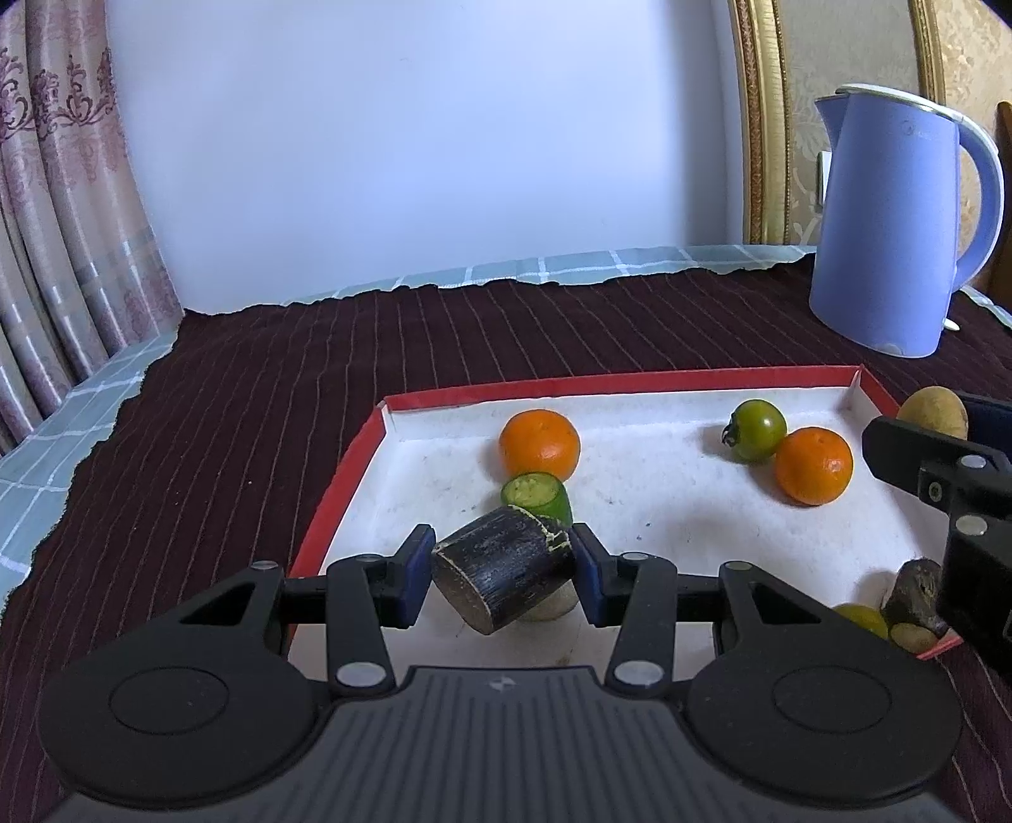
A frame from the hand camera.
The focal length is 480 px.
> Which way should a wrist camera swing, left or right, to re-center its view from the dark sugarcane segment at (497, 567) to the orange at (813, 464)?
Right
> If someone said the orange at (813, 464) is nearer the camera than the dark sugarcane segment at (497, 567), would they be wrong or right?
Wrong
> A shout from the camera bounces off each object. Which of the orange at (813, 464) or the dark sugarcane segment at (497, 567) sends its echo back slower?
The orange
